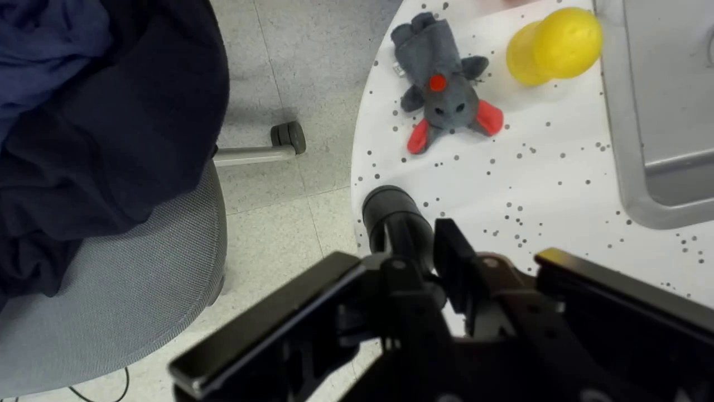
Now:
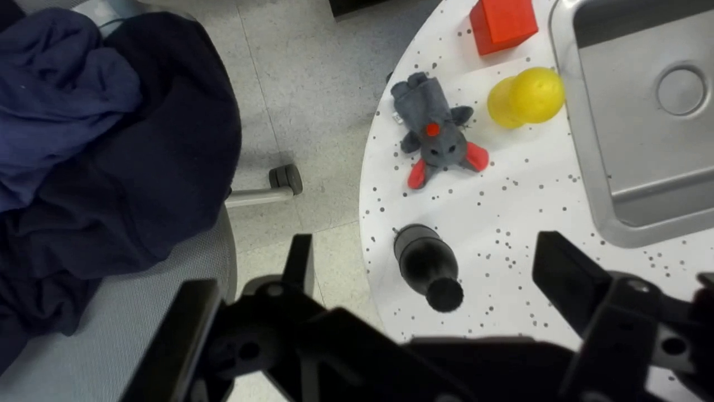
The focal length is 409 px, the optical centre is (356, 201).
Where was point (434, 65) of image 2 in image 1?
[445, 5]
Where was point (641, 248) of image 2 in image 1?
[673, 229]
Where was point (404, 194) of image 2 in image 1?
[402, 159]
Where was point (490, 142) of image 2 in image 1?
[506, 101]
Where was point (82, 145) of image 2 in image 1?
[46, 93]
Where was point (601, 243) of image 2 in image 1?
[627, 223]
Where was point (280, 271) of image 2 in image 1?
[281, 232]
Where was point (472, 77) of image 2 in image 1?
[491, 21]
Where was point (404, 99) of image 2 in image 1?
[407, 46]
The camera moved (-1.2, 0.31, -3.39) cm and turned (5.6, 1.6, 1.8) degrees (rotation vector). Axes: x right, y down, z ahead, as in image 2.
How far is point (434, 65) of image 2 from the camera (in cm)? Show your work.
Match in image 1: (445, 5)
Lens distortion: small
Without the rotation = (445, 5) rotated by (-5.6, -1.6, -1.8) degrees = (424, 51)
Shift in y = 51 − 65 = -14 px
Pixels from centre = 51 − 201 = -150 px
Depth = (focal length × move down − pixels from centre × move ahead) / shift = (409 × 0.31 − (-150) × (-3.39)) / (-14) = (126.79 − 508.5) / (-14) = -381.71 / (-14) = 27.3 cm
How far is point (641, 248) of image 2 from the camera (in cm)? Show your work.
Match in image 1: (673, 229)
Lens distortion: small
Without the rotation = (673, 229) rotated by (-5.6, -1.6, -1.8) degrees = (660, 259)
Shift in x = 660 − 641 = 19 px
Pixels from centre = 660 − 356 = 304 px
Depth = (focal length × move right − pixels from centre × move ahead) / shift = (409 × (-1.2) − 304 × (-3.39)) / 19 = (-490.8 − (-1030.56)) / 19 = 539.76 / 19 = 28.4 cm
